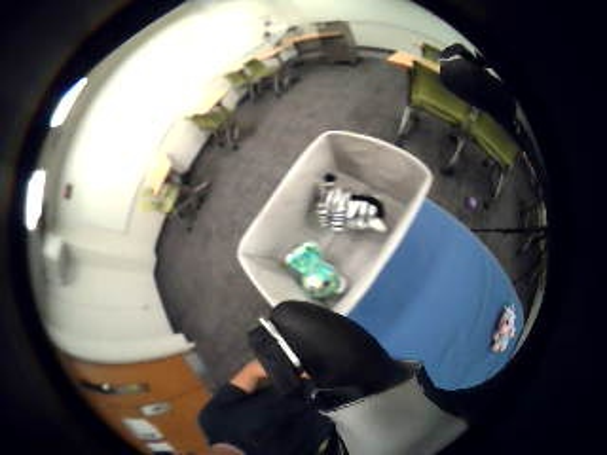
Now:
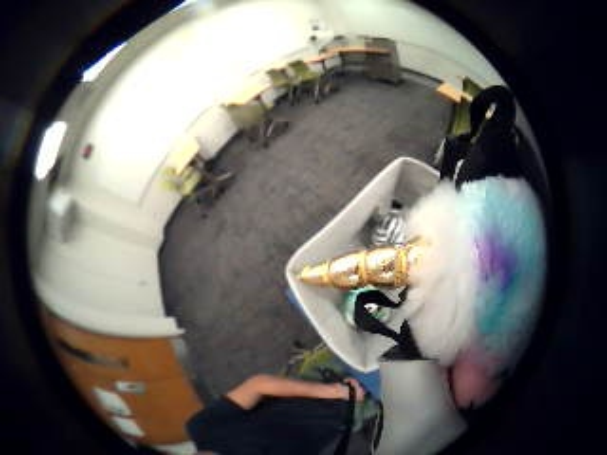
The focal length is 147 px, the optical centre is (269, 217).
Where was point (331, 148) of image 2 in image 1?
[300, 138]
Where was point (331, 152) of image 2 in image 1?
[300, 141]
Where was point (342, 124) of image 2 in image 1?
[307, 112]
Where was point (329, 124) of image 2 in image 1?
[294, 114]
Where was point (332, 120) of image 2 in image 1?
[297, 110]
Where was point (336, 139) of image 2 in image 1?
[304, 128]
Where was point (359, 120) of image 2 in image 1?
[323, 105]
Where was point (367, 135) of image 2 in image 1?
[333, 118]
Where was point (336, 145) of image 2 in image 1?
[305, 133]
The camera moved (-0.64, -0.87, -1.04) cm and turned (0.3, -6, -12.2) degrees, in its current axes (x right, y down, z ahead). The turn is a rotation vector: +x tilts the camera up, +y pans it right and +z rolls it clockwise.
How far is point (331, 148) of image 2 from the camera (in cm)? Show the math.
In image 1: (300, 138)
Lens distortion: too large to triangulate
Estimated depth ~ 155.2 cm
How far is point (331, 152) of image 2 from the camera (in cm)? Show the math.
In image 1: (300, 141)
Lens distortion: too large to triangulate
Estimated depth ~ 152.8 cm
